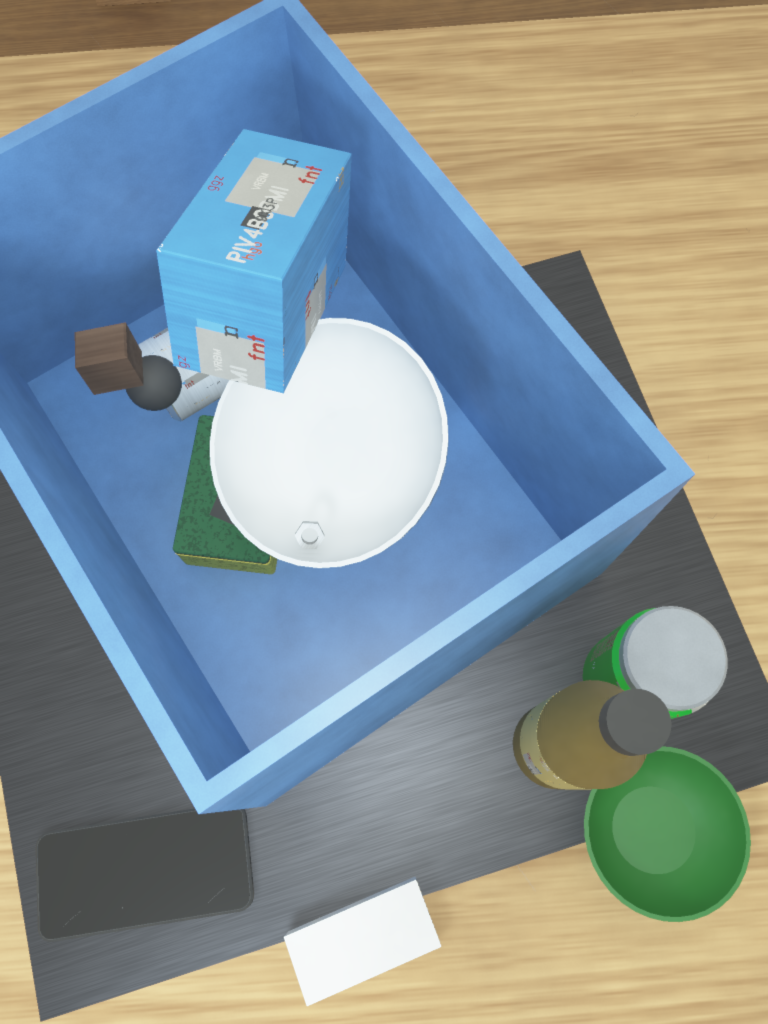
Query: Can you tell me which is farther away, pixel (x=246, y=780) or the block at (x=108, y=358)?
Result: the block at (x=108, y=358)
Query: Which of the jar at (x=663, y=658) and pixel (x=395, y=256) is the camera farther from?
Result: pixel (x=395, y=256)
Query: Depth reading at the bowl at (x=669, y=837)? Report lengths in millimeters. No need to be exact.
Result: 606 mm
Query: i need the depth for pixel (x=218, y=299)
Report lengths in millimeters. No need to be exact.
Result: 460 mm
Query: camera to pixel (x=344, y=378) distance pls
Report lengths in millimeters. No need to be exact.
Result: 576 mm
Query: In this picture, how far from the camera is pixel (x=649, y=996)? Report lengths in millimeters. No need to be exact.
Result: 580 mm
